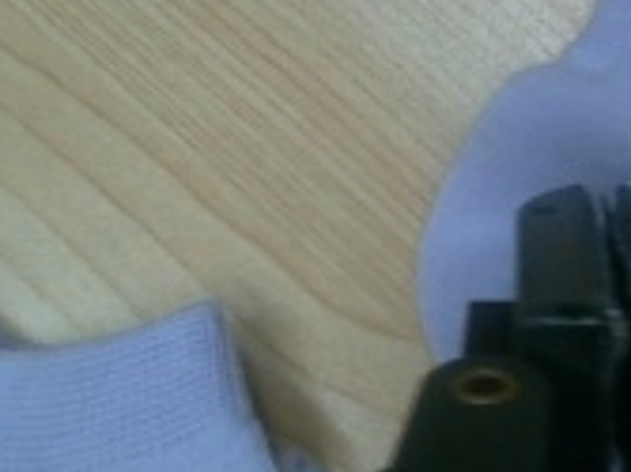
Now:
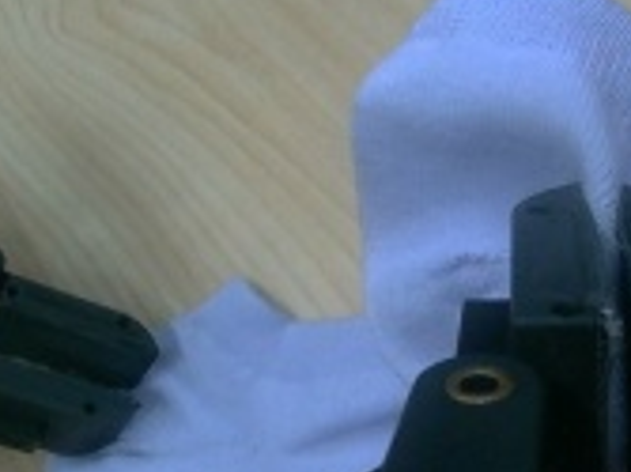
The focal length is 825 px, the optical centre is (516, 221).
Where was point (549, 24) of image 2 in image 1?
moved
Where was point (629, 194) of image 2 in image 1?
moved
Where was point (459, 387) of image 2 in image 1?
on the gripper
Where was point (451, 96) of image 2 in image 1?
moved
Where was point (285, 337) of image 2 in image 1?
out of view
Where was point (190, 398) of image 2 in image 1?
out of view
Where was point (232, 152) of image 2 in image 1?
out of view
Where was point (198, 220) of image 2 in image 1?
out of view
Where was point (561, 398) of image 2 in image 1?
on the gripper
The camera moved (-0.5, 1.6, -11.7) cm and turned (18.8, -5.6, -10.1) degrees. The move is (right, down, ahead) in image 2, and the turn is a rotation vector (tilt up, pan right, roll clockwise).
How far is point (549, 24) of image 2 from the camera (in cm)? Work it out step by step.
Same point in image 1: it moved, so can't triangulate
Depth ≈ 10.1 cm
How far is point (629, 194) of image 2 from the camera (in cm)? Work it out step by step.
Same point in image 1: it moved, so can't triangulate
Depth ≈ 9.9 cm
